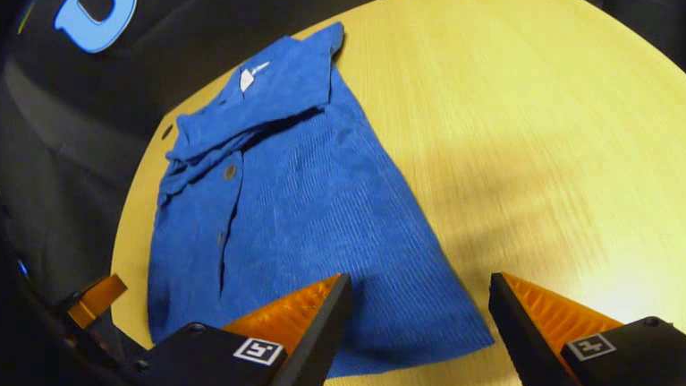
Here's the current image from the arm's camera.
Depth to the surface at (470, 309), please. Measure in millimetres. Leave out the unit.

154

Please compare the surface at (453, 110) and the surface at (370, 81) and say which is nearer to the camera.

surface at (453, 110)

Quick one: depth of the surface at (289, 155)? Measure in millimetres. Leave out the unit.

318

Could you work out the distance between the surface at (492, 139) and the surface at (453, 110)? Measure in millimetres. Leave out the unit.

56

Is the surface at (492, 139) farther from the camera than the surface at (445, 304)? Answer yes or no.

Yes.

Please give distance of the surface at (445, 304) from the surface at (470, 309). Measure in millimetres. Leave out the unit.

16

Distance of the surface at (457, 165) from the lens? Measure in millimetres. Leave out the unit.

215

